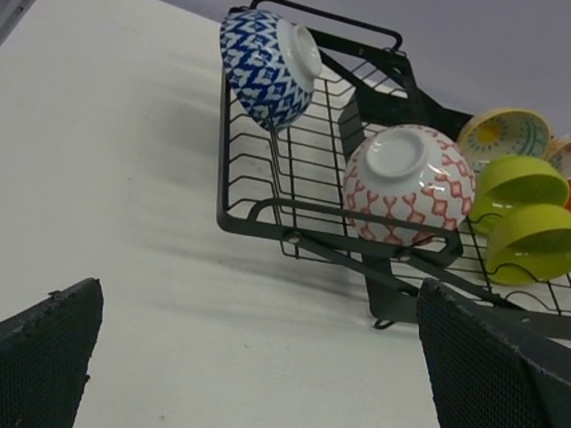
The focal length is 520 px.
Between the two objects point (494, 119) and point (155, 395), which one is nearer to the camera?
point (155, 395)

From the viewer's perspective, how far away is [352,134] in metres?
0.58

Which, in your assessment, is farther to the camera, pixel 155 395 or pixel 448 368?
pixel 155 395

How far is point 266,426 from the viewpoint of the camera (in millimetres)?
414

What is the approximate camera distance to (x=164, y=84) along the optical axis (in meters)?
0.60

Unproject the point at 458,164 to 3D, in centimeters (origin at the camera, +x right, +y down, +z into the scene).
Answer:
(14.0, -4.0, 42.4)

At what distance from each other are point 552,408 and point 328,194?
513mm

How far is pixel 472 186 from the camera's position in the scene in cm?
43.5

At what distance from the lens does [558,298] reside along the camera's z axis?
0.60 meters

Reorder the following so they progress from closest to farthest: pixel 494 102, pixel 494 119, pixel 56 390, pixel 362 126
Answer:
pixel 56 390 → pixel 362 126 → pixel 494 119 → pixel 494 102

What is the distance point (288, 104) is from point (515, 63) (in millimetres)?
422

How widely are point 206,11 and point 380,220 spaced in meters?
0.46

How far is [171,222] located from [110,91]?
0.587 feet

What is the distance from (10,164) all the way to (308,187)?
0.30 metres

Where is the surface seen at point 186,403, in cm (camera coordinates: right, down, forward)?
(-7.8, 14.9, 40.3)

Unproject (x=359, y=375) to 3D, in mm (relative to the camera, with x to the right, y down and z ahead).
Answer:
(67, 147, 470)

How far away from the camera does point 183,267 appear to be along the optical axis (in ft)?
1.55

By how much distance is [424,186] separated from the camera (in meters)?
0.41

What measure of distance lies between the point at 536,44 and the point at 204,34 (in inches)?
17.31

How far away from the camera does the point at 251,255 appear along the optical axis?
19.89 inches

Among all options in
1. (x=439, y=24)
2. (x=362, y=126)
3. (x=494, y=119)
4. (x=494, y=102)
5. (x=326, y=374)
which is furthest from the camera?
(x=494, y=102)

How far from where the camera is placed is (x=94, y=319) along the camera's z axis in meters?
0.14

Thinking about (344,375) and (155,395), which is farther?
(344,375)
